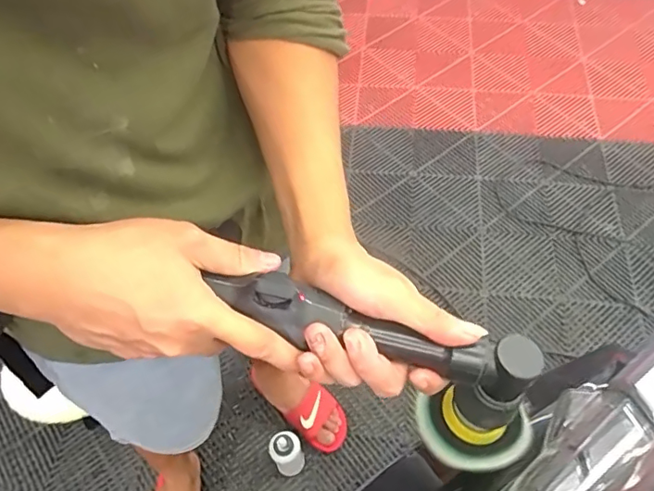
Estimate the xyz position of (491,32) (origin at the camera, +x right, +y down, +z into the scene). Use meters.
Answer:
(0.688, -0.889, 2.239)

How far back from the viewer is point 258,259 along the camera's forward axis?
0.356 meters

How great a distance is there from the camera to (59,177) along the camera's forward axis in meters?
0.322

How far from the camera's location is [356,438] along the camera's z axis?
4.151 feet

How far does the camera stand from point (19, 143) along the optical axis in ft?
0.960

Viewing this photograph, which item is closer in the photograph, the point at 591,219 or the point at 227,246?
the point at 227,246

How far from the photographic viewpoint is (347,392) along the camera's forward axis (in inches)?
52.47

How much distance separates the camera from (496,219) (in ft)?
5.376

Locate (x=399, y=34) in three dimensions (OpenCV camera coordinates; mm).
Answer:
(299, -866, 2201)

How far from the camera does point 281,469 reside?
4.000ft

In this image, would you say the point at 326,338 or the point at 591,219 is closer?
the point at 326,338

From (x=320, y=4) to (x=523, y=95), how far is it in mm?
1792

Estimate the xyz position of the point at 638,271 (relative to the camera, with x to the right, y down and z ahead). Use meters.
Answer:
(0.882, 0.075, 1.515)

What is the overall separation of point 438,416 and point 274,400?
2.971 feet

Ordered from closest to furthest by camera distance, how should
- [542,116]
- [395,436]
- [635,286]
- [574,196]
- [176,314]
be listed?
[176,314], [395,436], [635,286], [574,196], [542,116]

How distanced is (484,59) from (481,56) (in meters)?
0.025

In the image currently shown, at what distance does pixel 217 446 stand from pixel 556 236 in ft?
3.644

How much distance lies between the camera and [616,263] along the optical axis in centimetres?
153.0

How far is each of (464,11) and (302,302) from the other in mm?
2309

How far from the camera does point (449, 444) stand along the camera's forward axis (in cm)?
39.9

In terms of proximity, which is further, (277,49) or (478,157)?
(478,157)

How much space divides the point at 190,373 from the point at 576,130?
169.8cm

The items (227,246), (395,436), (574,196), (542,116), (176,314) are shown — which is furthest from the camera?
(542,116)
